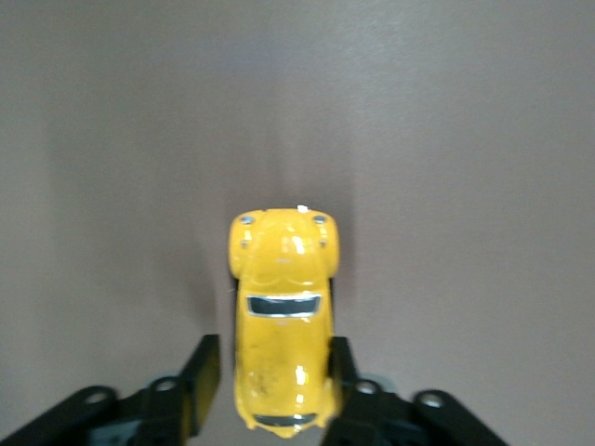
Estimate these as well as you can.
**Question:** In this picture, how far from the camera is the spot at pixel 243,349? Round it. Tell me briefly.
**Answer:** Depth: 14cm.

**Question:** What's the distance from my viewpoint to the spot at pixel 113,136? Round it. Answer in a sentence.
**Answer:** I'd estimate 16cm.

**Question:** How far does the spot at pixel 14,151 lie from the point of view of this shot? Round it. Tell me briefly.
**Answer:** Around 16cm.

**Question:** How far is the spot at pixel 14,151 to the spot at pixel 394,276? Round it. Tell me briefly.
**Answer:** 19cm

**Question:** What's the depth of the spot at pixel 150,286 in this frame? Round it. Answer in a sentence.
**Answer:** It's about 17cm away.

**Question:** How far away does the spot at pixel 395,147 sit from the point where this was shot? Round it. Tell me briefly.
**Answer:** Depth: 17cm.

